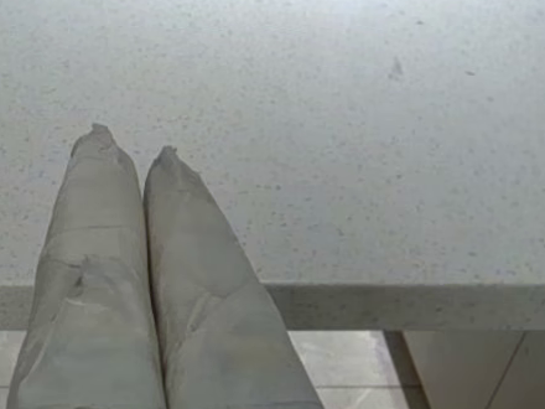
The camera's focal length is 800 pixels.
distance from camera to the surface at column 432, row 36: 0.719m.
the cream counter at column 390, row 98 z-depth: 0.632m.
z offset the surface at column 515, row 360 from the surface at column 276, row 177: 0.657m.
